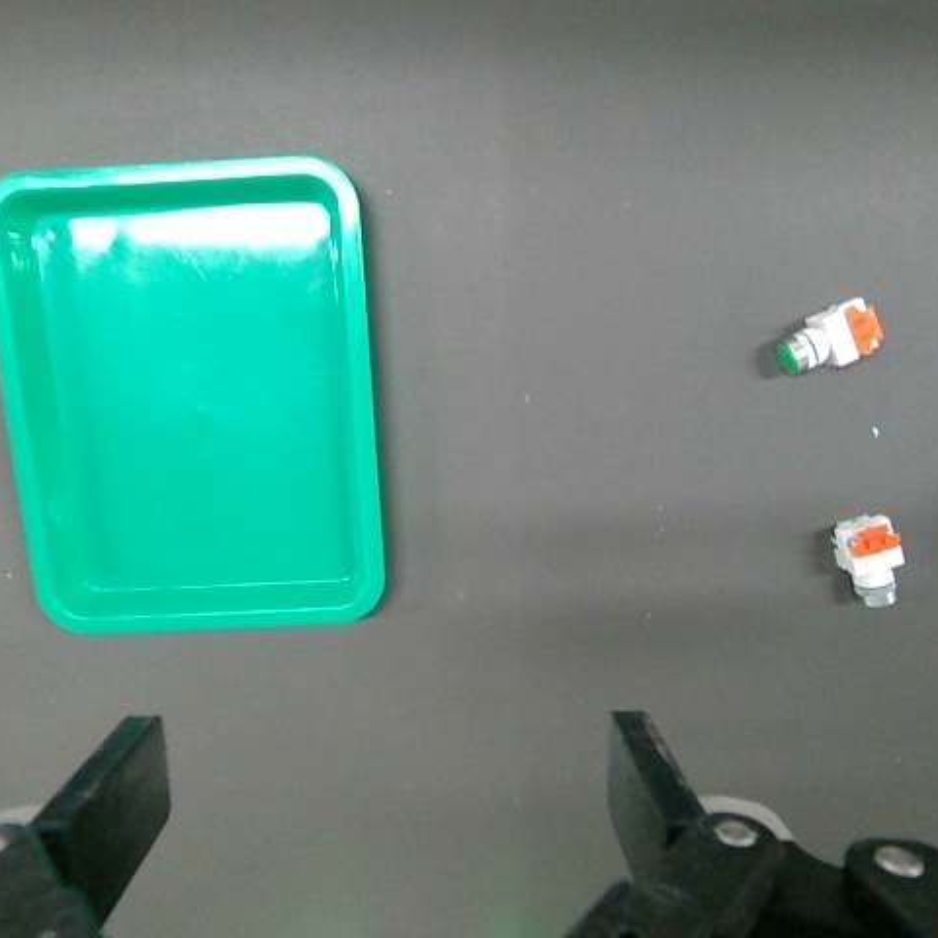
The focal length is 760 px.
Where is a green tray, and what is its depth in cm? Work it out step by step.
Location: (178, 307)
Edges: (165, 164), (196, 628)
Size in pixels = √((196 − 165)² + (628 − 164)²) = 465 px
Actual size ≈ 33.3 cm
Depth = focal length × actual size / size in pixels = 760 × 33.3 / 465 = 54.4 cm
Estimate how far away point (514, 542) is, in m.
0.58
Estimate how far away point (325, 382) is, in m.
0.56
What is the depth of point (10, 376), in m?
0.53
